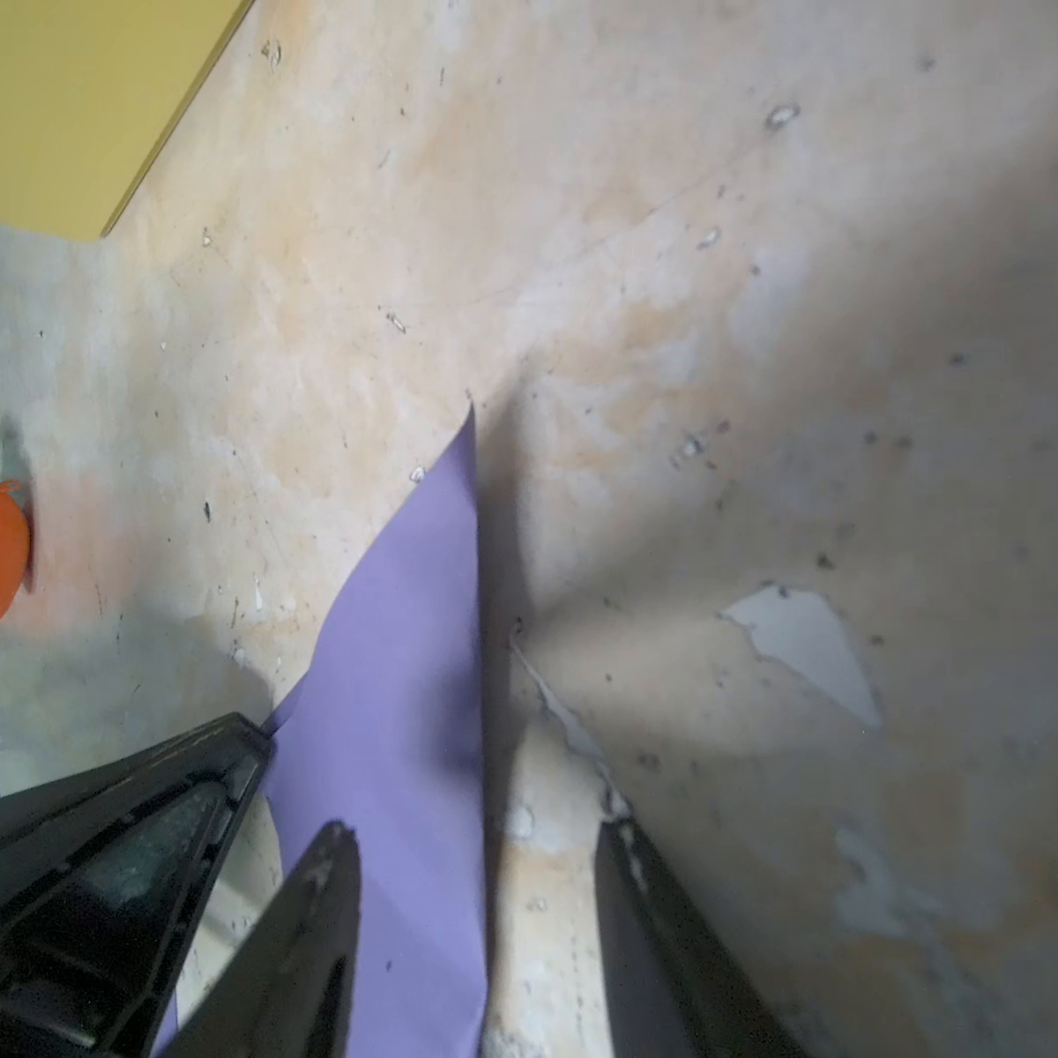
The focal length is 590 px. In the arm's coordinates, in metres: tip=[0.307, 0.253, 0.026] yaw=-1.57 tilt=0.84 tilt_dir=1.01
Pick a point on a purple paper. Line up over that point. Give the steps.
Purple paper: pixel (404, 641)
Where the gripper would land: (538, 805)
Error right in the picture ≈ -0.031 m
Error up in the picture ≈ 0.024 m
Picture right, in the arm's axes = (cos(yaw), sin(yaw)) = (cos(-1.57), sin(-1.57)) = (0.001, -1.000)
Picture up, in the arm's axes = (-sin(yaw), cos(yaw)) = (1.000, 0.001)
Move = error right × picture right + error up × picture up = -0.031 × (0.001, -1.000) + 0.024 × (1.000, 0.001) = (0.024, 0.031) m
New position = tip + move = (0.307, 0.253) + (0.024, 0.031) = (0.331, 0.284) m
Distance to move = √(0.024² + 0.031²) = 0.039 m
Lined up before moving (within 0.02 m)? 0.039 ≥ 0.02, so no
